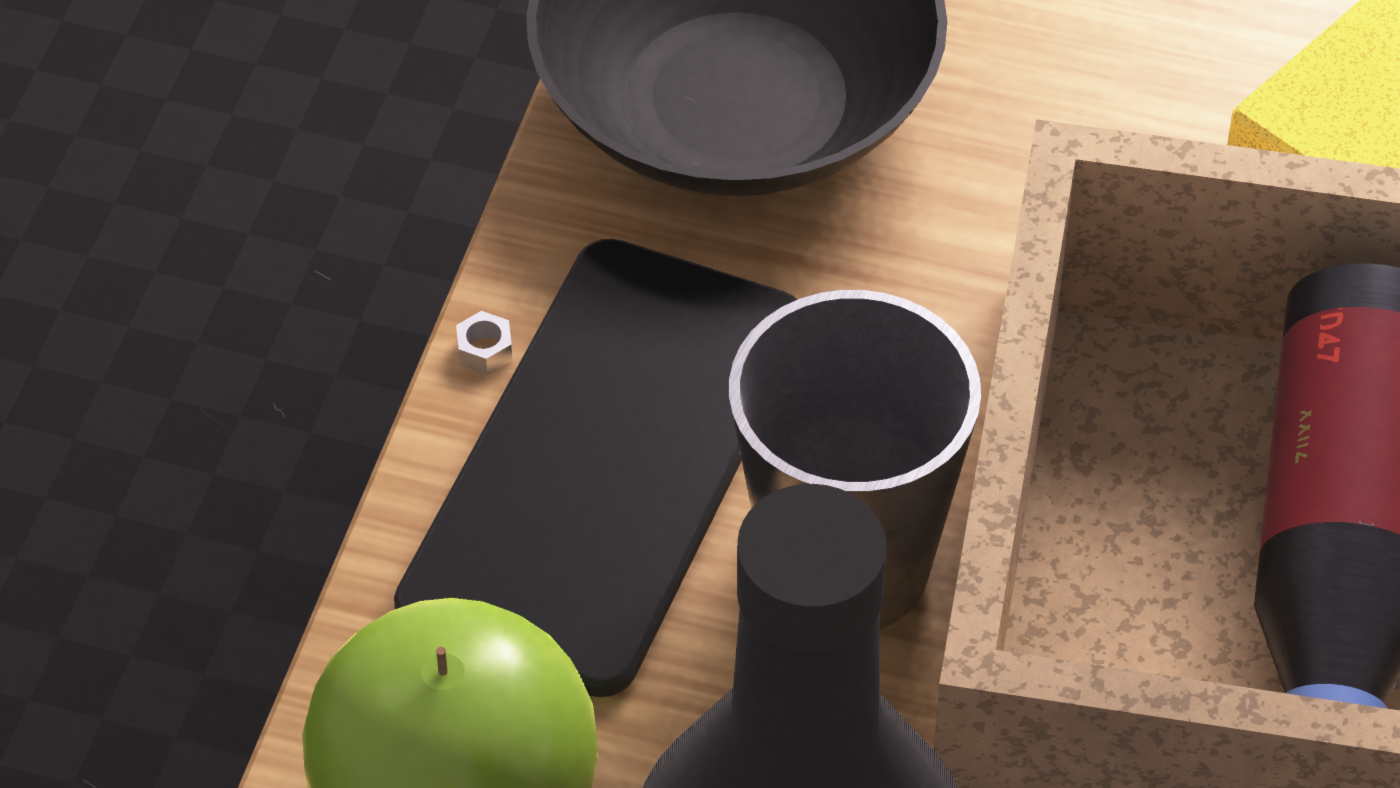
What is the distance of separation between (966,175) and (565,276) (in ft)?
0.434

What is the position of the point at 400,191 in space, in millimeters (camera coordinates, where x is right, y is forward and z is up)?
(-171, 2243, 116)

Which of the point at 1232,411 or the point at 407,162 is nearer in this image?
the point at 1232,411

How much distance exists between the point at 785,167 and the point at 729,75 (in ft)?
0.140

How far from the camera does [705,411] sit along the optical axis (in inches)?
46.19

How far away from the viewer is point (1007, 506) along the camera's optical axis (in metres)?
1.070

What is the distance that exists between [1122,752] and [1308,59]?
27.3cm

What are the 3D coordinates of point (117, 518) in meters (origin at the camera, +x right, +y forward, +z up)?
(-0.313, 2.106, -0.067)

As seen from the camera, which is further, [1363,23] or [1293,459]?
[1363,23]

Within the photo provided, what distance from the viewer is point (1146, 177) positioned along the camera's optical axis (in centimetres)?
114.6

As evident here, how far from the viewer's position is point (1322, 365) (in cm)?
111.3

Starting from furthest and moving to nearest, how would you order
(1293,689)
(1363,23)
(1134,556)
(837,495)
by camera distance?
(1363,23)
(1134,556)
(1293,689)
(837,495)

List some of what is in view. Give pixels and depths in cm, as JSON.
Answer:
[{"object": "cup", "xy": [861, 417], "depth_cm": 113.4}, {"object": "bowl", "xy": [737, 83], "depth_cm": 125.7}]

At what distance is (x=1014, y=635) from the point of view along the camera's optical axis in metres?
1.131

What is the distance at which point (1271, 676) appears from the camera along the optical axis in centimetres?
112.3

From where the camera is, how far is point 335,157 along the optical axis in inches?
88.92

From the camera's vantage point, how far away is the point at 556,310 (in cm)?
119.6

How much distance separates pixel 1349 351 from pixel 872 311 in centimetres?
13.6
